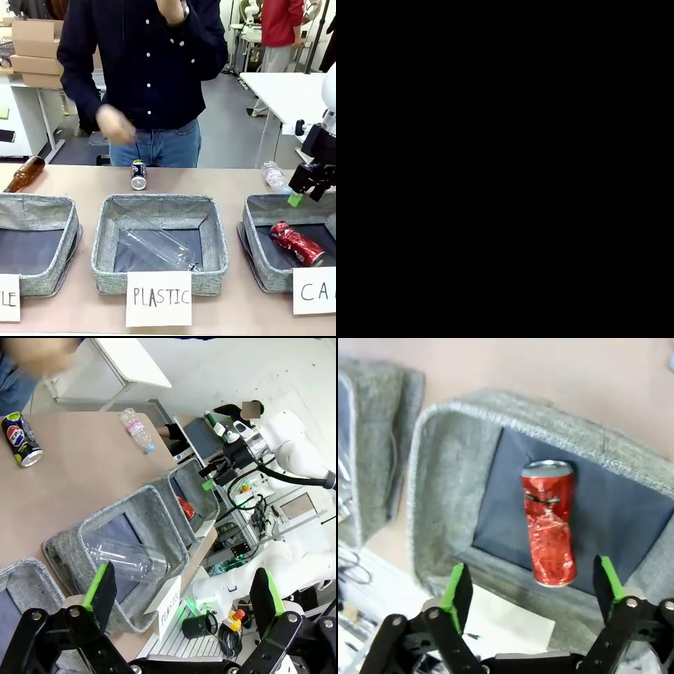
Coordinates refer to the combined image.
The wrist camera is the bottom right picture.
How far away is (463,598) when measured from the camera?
0.13 m

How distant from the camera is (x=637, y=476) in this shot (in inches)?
5.47

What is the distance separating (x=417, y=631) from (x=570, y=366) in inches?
9.82

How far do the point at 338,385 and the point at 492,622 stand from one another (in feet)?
1.29

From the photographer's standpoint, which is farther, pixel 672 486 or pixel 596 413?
pixel 596 413

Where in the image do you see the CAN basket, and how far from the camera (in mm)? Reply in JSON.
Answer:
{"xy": [440, 422], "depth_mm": 191}

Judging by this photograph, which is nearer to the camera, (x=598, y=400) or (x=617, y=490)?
(x=598, y=400)

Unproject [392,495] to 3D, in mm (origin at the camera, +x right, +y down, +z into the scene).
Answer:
(-155, -14, 323)

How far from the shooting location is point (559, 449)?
0.829ft

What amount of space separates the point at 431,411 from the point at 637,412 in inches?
7.57

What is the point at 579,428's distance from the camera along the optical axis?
186 mm

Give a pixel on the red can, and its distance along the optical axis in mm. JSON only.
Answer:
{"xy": [548, 530], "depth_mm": 243}

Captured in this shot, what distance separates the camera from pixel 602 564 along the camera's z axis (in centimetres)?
12.7

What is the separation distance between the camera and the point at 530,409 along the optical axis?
7.57 inches

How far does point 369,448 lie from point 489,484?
0.14 m

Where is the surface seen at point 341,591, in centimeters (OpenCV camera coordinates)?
(-60.3, 30.1, 75.0)

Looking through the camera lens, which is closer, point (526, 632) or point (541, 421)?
point (541, 421)

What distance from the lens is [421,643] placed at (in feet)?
0.31

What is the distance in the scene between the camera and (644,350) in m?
0.19
